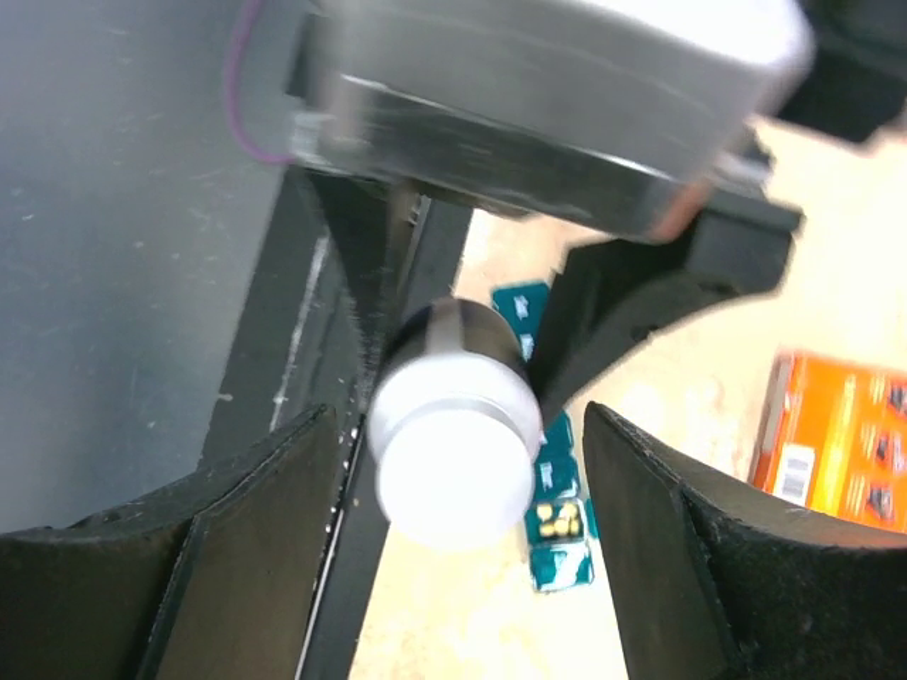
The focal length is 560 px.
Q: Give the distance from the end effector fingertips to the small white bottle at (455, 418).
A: 0.7 inches
